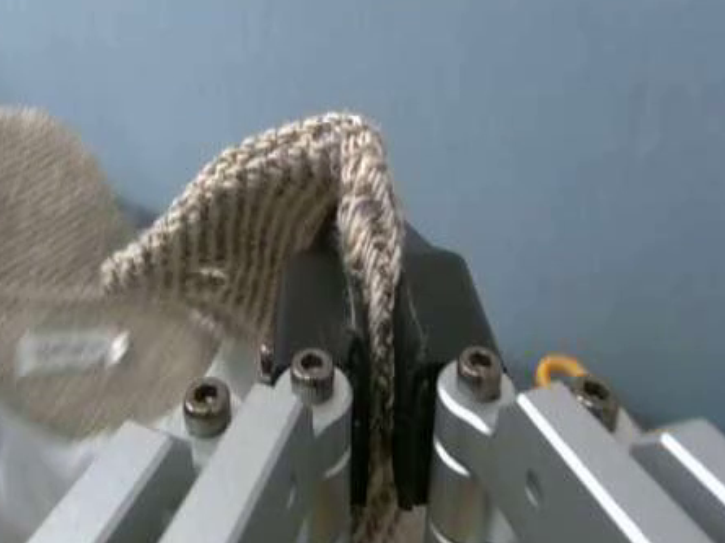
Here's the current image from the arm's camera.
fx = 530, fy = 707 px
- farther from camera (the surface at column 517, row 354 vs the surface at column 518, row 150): the surface at column 517, row 354
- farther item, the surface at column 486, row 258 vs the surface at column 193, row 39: the surface at column 193, row 39
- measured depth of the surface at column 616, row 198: 540 millimeters
